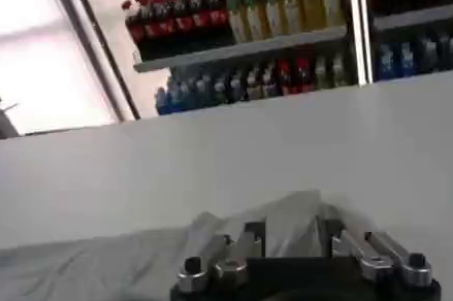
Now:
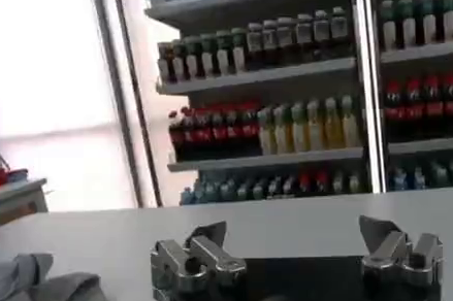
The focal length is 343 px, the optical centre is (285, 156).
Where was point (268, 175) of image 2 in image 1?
[246, 66]
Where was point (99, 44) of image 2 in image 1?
out of view
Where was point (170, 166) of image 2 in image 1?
[137, 67]
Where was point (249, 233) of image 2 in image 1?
[231, 145]
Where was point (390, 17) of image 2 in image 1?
out of view
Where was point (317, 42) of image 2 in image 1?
out of view
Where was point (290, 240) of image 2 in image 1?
[277, 151]
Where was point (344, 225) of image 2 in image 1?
[335, 127]
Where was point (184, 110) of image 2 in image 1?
out of view
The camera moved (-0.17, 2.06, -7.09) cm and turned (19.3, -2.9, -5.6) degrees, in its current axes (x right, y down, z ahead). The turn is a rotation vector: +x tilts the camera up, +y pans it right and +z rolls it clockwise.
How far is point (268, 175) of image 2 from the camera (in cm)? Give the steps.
Same point in image 1: (246, 66)
Lens distortion: small
Without the rotation = (246, 66) rotated by (-19.3, 2.9, 5.6) degrees = (268, 181)
Disparity in y = 181 - 175 = 6 px, too small to triangulate
Depth: about 169.1 cm
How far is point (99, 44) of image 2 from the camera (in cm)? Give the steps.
Same point in image 1: out of view, so can't triangulate
Depth: about 223.4 cm
